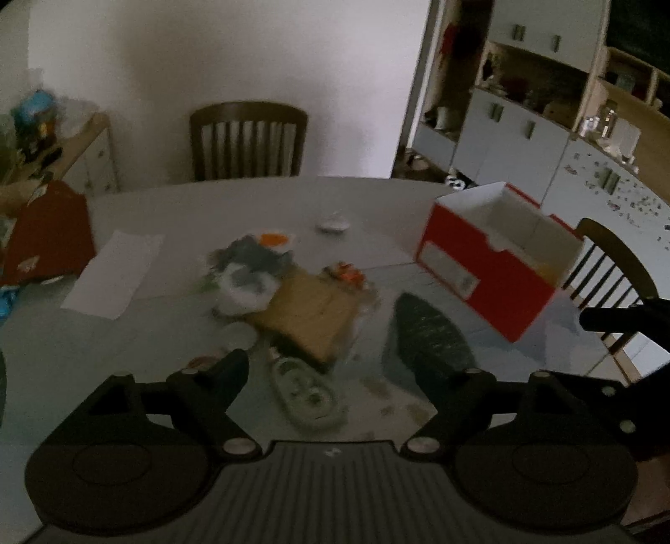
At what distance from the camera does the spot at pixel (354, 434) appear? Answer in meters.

The spot at pixel (354, 434) sits about 0.268 meters away.

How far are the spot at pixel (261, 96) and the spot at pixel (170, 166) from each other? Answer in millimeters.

The distance is about 457 millimeters.

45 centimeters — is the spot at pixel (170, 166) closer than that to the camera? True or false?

false

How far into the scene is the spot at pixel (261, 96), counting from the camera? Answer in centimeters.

It's roughly 103.6 centimeters from the lens.

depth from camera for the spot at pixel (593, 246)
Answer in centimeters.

It's 80.9 centimeters away.

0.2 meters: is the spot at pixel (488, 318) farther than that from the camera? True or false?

true

